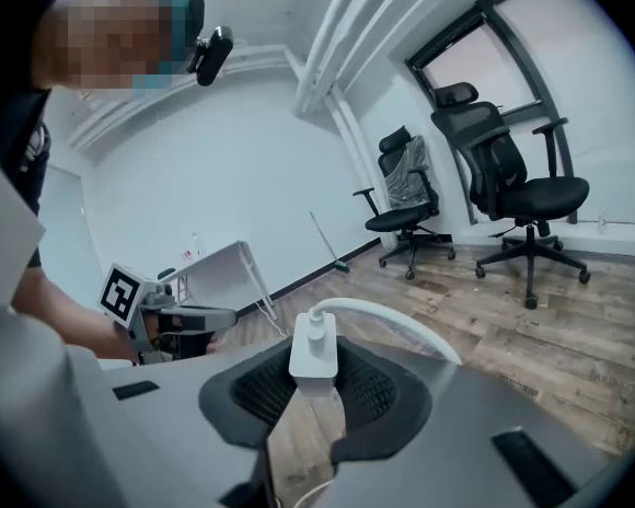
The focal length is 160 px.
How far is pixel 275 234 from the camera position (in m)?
1.83

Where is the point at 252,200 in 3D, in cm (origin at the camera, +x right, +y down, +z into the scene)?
(-72.1, -58.8, 171.5)

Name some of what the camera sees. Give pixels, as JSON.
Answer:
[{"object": "white charger", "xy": [313, 350]}]

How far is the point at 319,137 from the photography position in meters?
1.92

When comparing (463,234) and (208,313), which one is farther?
(463,234)

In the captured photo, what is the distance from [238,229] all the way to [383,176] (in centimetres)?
165.0

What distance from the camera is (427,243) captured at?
4.214 feet

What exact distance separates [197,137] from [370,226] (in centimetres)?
215.8

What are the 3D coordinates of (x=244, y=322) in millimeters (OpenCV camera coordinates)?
(-776, 729, 1605)

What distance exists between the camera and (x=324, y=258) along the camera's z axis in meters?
2.06

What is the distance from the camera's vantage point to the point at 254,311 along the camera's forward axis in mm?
1806

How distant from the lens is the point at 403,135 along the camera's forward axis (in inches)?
47.75

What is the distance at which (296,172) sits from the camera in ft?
6.08

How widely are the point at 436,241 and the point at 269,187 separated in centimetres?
189.0

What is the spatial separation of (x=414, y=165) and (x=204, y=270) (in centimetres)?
232.8

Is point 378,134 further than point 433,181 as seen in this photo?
Yes

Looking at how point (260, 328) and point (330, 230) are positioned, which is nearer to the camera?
point (260, 328)

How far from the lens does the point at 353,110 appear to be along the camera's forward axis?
1.60 meters
